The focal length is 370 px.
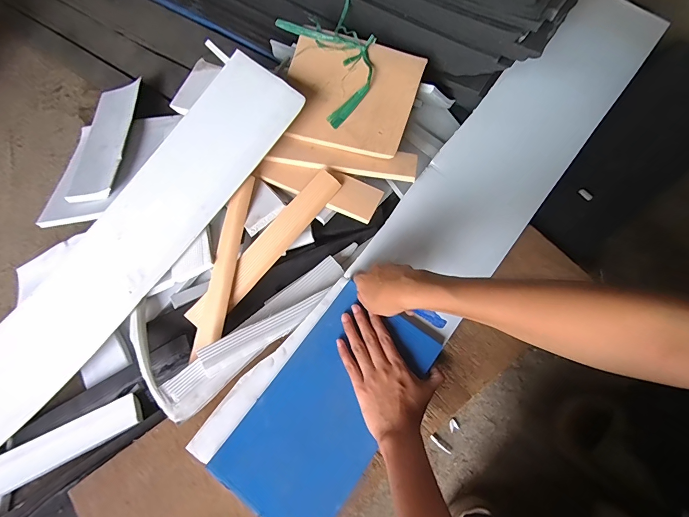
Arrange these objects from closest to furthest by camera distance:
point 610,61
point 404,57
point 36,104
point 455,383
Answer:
point 455,383 → point 404,57 → point 610,61 → point 36,104

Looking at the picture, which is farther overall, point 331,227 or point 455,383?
point 331,227

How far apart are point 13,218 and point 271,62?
1.902 feet

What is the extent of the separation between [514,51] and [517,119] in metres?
0.115

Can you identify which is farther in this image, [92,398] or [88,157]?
[88,157]

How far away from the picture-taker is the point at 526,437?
525 mm

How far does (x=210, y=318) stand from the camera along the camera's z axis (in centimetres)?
50.8

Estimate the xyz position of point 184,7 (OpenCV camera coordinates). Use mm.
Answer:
(-373, -586, 870)

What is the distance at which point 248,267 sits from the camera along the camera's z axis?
0.531m

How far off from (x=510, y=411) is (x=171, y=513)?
0.461 m

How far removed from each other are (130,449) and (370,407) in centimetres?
30.5

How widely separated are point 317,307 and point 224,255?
0.148m

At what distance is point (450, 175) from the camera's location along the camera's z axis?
22.10 inches

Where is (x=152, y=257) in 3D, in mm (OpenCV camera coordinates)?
(-271, -2, 526)

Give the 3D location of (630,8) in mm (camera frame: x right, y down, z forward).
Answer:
(499, -435, 649)

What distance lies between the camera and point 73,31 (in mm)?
868

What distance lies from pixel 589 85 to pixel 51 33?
1126 mm

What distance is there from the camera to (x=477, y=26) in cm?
49.8

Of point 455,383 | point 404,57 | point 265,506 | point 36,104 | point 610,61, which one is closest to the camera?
point 265,506

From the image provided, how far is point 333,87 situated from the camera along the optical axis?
21.92 inches

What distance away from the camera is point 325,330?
49.3 cm

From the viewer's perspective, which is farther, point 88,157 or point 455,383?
point 88,157

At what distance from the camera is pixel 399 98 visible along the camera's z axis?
1.773ft
